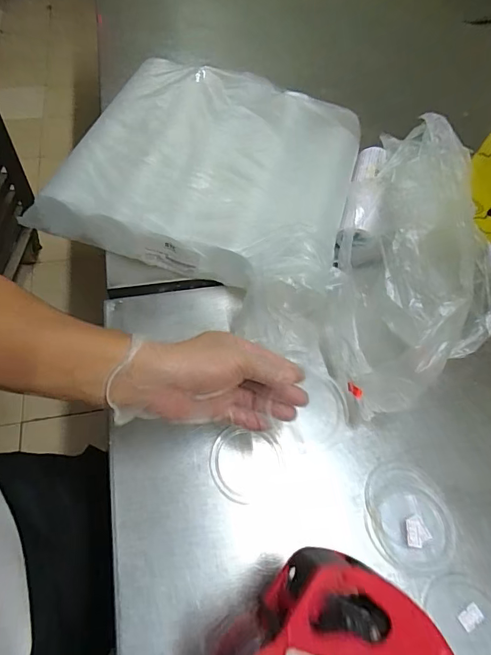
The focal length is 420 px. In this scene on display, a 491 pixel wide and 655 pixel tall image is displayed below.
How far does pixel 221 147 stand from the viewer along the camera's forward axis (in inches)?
21.25

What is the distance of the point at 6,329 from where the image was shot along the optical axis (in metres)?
0.322

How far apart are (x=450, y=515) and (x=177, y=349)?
0.315 m

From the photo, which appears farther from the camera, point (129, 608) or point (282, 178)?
point (282, 178)

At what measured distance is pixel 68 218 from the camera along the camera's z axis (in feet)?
1.609

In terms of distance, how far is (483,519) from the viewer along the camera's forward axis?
1.508 ft

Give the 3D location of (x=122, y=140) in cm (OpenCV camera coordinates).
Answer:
(-16.5, -25.3, 51.4)

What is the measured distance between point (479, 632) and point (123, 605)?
0.990 ft

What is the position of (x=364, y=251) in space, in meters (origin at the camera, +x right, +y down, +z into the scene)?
(0.143, -0.099, 0.526)

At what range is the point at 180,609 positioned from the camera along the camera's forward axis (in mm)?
384

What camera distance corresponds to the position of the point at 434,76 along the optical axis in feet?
4.651

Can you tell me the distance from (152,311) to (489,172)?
1.489 feet

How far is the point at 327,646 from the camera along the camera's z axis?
0.310 metres

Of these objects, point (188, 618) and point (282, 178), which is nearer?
point (188, 618)

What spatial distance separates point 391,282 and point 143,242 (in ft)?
0.958

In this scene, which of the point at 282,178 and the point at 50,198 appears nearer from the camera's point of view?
the point at 50,198

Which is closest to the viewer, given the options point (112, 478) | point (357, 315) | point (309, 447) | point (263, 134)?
point (112, 478)

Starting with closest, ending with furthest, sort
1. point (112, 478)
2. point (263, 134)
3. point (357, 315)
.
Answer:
point (112, 478), point (357, 315), point (263, 134)

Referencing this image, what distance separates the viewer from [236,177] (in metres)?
0.521

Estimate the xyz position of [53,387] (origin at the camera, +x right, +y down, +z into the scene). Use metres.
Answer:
(-0.159, 0.047, 0.336)

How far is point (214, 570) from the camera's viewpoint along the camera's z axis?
39.9 cm

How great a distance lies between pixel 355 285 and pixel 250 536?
0.292m

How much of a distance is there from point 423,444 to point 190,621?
0.926 ft
